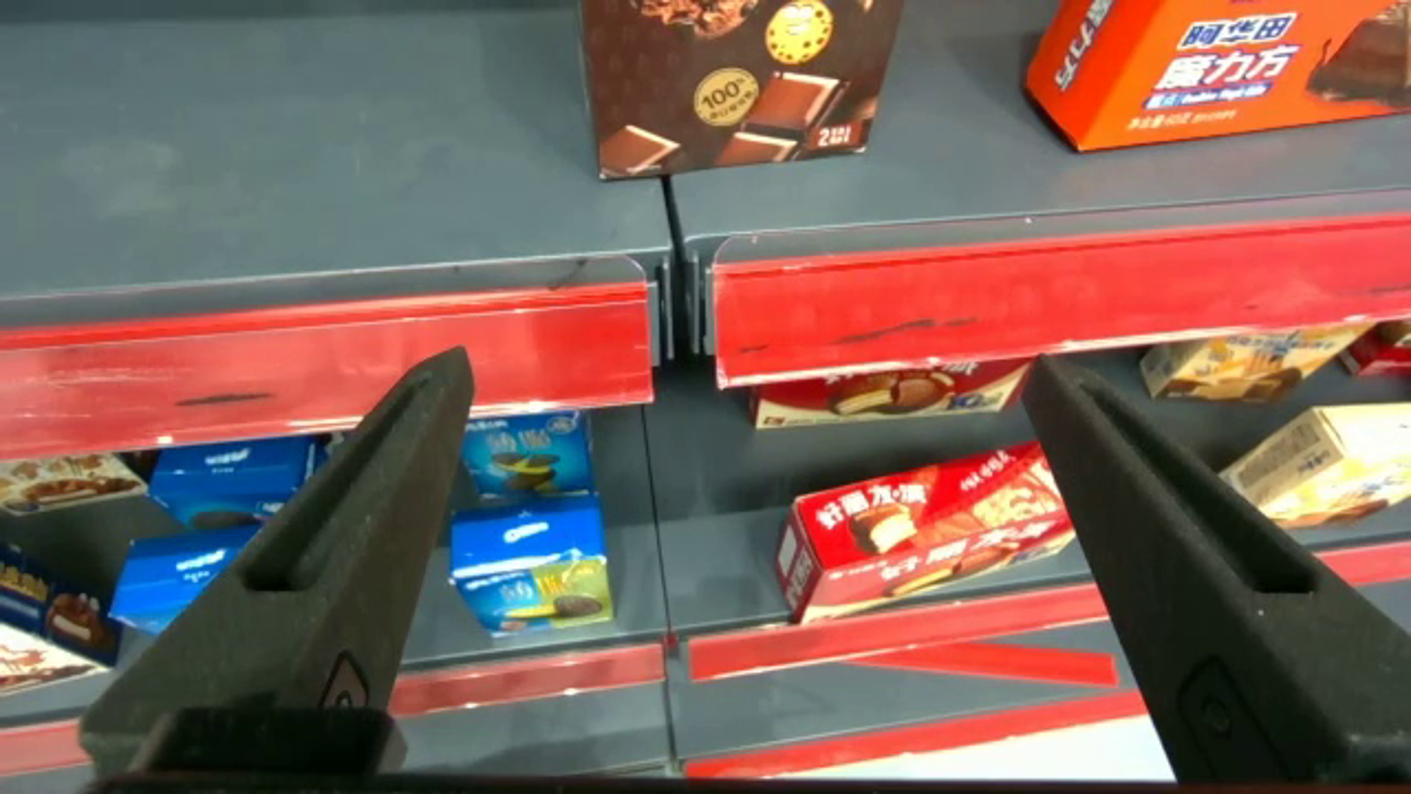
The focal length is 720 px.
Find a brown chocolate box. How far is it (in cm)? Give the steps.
Location: (728, 78)
Endpoints: (589, 89), (880, 89)
Span in the image = 880 - 589 = 291 px
Physical span: about 8.5 cm
Depth = focal length * physical span / span in the image = 720 * 8.5 / 291 = 21.0 cm
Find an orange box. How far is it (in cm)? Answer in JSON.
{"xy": [1224, 67], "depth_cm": 21.5}
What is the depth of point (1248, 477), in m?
0.542
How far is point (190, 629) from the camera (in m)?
0.069
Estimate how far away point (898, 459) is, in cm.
59.8
